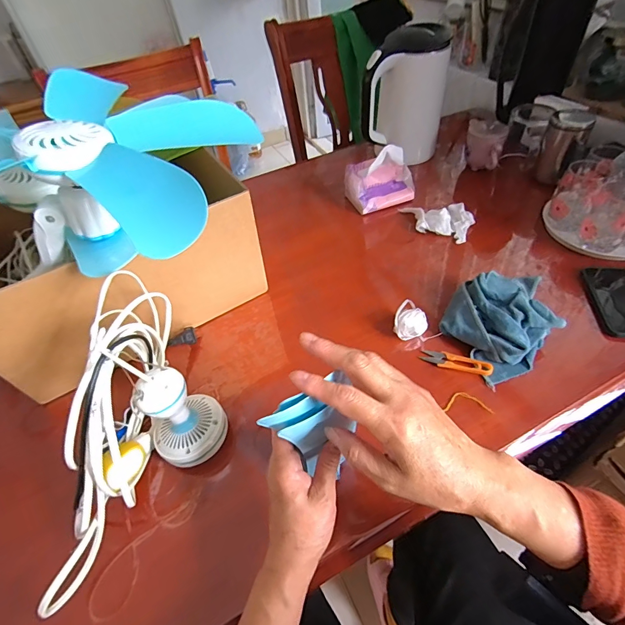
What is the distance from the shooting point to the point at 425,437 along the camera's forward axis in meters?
0.253

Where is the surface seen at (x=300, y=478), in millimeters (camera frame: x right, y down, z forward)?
(-11, 144, 316)

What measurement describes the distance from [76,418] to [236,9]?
226.7cm

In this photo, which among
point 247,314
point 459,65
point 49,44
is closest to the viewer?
point 247,314

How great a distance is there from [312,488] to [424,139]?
80.3 centimetres

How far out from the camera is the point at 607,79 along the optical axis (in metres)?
0.812

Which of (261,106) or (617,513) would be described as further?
(261,106)

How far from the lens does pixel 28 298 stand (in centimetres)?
39.8

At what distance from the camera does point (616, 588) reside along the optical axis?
0.761 feet

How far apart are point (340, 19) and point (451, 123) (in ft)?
1.542

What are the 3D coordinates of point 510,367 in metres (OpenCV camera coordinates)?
(0.263, 0.073, 0.485)

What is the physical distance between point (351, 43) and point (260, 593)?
1.249 m

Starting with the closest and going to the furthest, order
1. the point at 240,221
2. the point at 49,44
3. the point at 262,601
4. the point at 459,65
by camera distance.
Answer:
the point at 262,601
the point at 240,221
the point at 459,65
the point at 49,44

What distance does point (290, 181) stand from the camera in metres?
0.835

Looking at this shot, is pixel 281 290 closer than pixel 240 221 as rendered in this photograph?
No

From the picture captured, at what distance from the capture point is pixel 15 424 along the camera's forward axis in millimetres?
490

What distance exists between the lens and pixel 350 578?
3.132 feet

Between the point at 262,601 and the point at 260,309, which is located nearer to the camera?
the point at 262,601

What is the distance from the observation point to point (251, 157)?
2336mm

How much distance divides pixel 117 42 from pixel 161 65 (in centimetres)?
76.3

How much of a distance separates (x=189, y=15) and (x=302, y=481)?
7.742 ft

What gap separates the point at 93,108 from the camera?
41.7 centimetres

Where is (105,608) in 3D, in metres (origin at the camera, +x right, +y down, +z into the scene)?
(-0.215, 0.308, 0.379)
